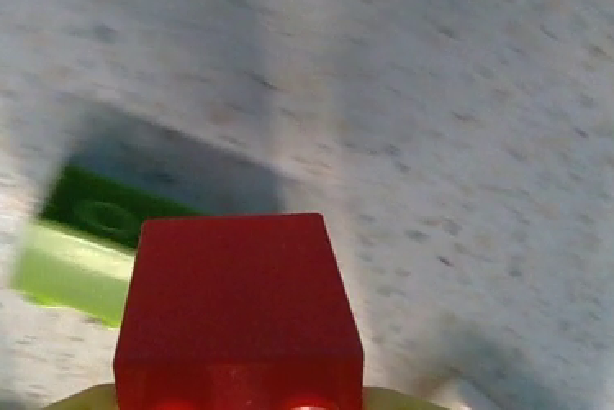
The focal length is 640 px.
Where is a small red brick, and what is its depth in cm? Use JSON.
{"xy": [238, 343], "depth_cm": 8.2}
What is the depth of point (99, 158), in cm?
16.2
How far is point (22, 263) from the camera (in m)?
0.137
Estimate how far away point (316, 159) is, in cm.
16.5
